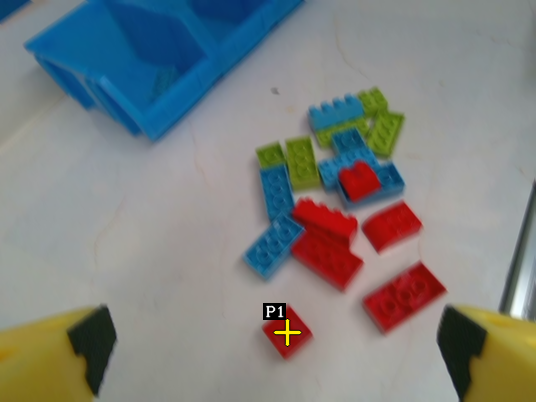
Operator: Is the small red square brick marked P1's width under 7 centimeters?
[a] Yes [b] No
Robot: [a] Yes
